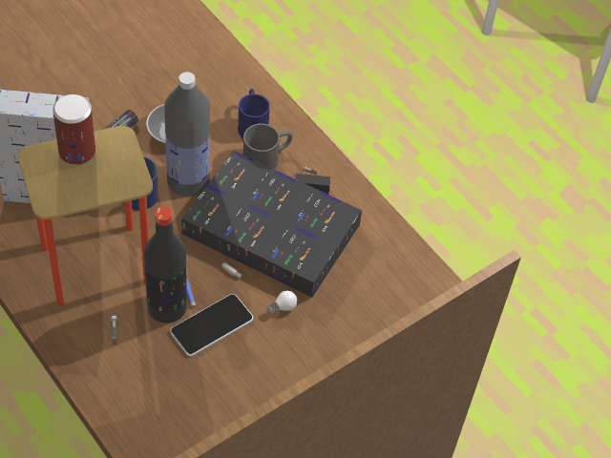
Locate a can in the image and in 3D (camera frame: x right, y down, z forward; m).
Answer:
(74, 129), at (-0.397, -0.172, 2.266)

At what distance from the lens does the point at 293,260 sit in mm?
2556

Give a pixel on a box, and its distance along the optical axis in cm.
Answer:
(271, 222), 260.7 cm

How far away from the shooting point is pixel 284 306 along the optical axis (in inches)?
99.37

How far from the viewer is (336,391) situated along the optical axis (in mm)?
2316

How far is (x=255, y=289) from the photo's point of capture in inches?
101.34

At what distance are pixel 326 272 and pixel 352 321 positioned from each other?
0.378 feet

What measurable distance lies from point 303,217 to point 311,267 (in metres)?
0.12

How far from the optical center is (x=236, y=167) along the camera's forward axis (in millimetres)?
2683

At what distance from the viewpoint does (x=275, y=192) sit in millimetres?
2652

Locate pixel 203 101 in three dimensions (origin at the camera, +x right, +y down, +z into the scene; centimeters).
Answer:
(-19.5, -24.4, 251.6)

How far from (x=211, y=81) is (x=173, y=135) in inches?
14.43

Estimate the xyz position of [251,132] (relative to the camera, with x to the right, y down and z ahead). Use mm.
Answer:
(-112, -201, 2730)

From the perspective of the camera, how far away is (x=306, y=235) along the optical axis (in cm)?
259.4

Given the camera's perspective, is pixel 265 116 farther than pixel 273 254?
Yes

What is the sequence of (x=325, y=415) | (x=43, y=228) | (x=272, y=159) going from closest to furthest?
(x=325, y=415)
(x=43, y=228)
(x=272, y=159)

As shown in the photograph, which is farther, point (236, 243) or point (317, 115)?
point (317, 115)

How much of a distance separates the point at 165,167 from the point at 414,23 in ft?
4.73

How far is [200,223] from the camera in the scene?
2.59 metres
